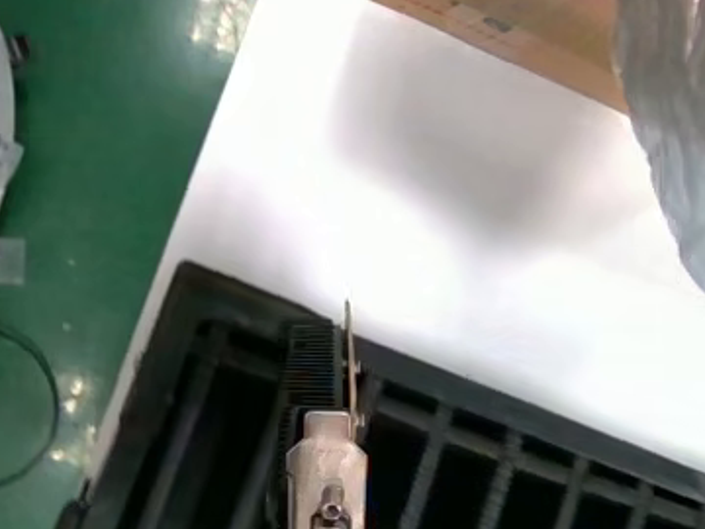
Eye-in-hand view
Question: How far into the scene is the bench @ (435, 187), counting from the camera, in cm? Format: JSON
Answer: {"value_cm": 53.6}

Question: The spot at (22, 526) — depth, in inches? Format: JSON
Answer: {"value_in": 41.5}

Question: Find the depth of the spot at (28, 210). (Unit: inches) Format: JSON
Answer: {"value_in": 43.2}

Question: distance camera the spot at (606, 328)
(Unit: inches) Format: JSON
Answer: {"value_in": 21.9}

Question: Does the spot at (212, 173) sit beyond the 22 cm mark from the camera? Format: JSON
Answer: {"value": true}

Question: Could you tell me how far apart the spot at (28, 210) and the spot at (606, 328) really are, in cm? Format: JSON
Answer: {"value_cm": 86.0}

